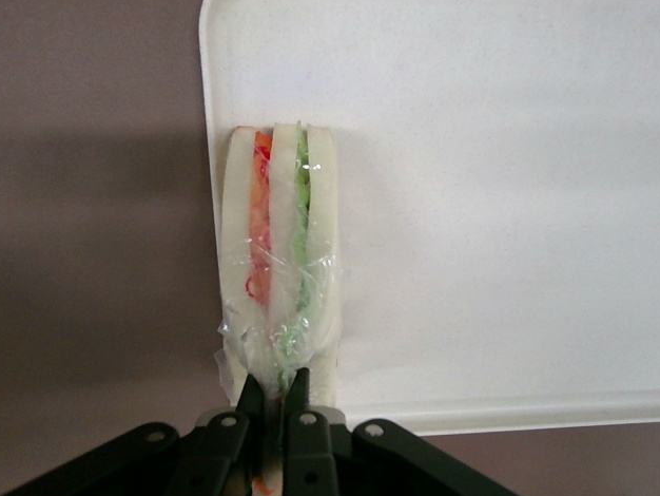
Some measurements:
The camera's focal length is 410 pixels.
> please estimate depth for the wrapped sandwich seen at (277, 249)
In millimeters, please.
158 mm
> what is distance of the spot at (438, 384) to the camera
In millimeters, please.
272 mm
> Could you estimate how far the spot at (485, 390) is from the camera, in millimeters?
277 mm
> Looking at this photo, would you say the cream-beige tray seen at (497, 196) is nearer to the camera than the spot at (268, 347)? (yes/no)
no
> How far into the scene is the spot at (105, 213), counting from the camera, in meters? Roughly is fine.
0.22 m
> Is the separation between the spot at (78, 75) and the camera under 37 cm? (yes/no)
yes
